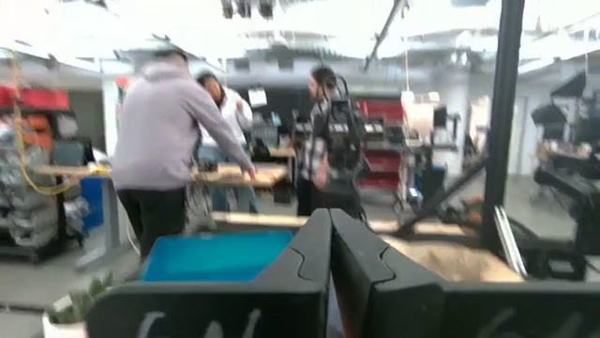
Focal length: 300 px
Question: how far away is the surface at (24, 238) from the camera in this shot
In meters, please.
Answer: 2.74 m

Question: how far away is the surface at (454, 19) from the camera in this shot
In meters, please.
Answer: 3.95 m

Question: how far away is the surface at (362, 121) from the camera in this shot
In meters, please.
Answer: 0.60 m

Question: how far away is the surface at (199, 258) from the camera in this shot
In meters, please.
Answer: 0.60 m

Question: how far away is the surface at (97, 196) from the camera in this shot
In meters, please.
Answer: 3.38 m

Question: how far away is the surface at (92, 252) from the camera in this shot
In meters, please.
Answer: 2.91 m

Question: Find the distance between the surface at (133, 99) and the camera. In meters, please.
Answer: 1.45 m

